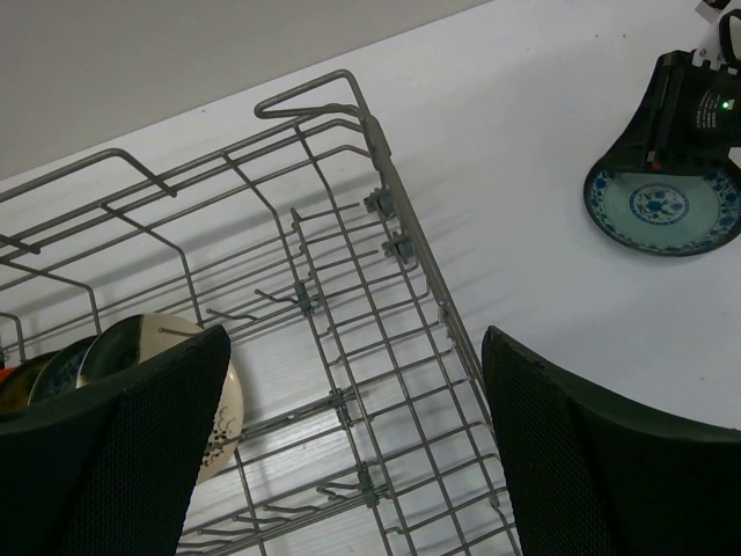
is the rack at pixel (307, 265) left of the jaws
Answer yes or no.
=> yes
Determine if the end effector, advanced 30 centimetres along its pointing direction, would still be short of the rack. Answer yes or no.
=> no
